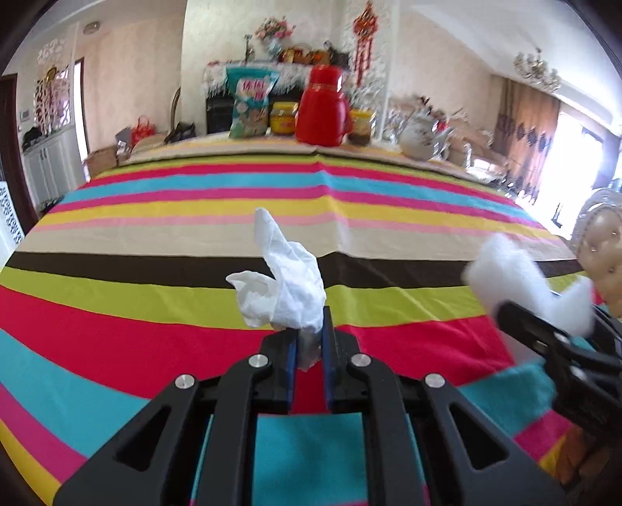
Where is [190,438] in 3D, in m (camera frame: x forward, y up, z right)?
(0.046, -0.051, -0.034)

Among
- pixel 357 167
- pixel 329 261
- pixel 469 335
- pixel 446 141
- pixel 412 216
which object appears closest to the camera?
pixel 469 335

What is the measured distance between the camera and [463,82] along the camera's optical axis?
8.400 ft

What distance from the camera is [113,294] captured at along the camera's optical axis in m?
0.16

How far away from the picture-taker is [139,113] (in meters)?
2.40

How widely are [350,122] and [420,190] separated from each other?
304mm

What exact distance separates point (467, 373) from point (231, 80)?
755 millimetres

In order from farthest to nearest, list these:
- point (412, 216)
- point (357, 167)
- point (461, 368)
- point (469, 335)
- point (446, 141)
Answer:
point (446, 141) > point (357, 167) > point (412, 216) > point (469, 335) > point (461, 368)

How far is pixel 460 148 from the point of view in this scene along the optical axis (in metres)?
2.66

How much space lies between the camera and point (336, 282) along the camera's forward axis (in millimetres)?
208

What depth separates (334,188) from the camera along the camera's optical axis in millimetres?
367

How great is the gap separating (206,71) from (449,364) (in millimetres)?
2380

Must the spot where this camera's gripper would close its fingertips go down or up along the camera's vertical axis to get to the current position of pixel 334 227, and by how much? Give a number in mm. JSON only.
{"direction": "up", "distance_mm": 67}

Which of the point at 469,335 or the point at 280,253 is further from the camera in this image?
the point at 469,335

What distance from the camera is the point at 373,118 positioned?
23.78 inches

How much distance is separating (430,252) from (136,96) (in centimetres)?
406.3

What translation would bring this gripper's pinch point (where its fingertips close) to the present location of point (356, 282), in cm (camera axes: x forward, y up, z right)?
(8.0, 1.0, 4.2)

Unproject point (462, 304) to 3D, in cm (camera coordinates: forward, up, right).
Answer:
(19.7, -4.8, 15.0)

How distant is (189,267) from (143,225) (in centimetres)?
12.1

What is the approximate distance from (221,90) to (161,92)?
5.887 feet

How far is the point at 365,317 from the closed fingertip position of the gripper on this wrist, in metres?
0.07

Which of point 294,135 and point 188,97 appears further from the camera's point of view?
point 188,97

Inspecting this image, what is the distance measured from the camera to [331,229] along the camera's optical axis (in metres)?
0.27

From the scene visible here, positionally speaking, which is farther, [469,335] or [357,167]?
[357,167]

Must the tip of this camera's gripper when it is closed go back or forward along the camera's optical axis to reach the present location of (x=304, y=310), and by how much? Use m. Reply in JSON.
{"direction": "back", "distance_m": 0.028}

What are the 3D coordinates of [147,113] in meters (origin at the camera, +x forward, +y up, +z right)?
(2.461, 2.102, -2.410)

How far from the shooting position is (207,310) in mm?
170
